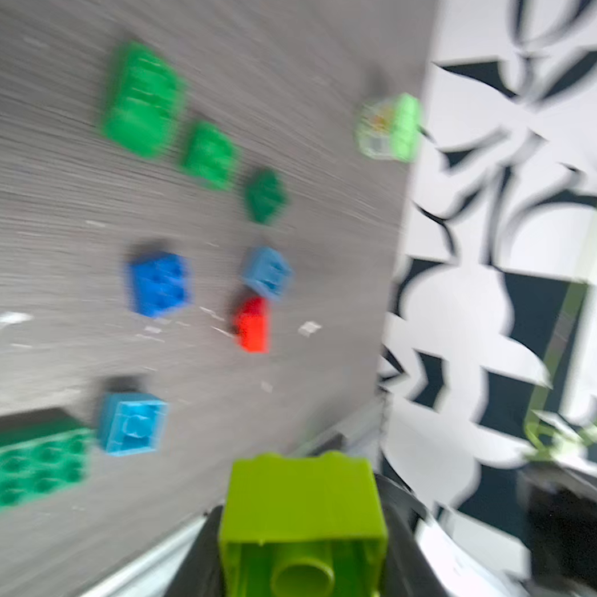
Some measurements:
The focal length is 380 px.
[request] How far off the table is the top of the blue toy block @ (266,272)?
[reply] 24 mm
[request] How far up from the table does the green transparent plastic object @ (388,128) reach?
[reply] 53 mm
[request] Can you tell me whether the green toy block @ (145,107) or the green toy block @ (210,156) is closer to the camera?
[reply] the green toy block @ (145,107)
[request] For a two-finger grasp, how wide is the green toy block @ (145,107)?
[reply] 39 mm
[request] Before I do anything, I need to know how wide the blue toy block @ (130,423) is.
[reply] 40 mm
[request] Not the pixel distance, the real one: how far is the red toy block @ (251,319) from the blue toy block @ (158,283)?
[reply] 95 mm
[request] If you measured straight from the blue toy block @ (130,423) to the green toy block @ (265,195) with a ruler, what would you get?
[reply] 193 mm
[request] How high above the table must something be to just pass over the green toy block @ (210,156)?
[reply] 22 mm
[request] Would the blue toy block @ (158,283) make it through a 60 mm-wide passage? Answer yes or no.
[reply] yes
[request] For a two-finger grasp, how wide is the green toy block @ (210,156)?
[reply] 37 mm
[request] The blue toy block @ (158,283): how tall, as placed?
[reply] 23 mm
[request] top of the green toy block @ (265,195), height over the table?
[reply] 22 mm
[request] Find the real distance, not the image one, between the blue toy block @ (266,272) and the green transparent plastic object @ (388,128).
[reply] 243 mm
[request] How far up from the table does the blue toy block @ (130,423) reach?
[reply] 23 mm
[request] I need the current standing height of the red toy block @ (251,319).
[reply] 28 mm
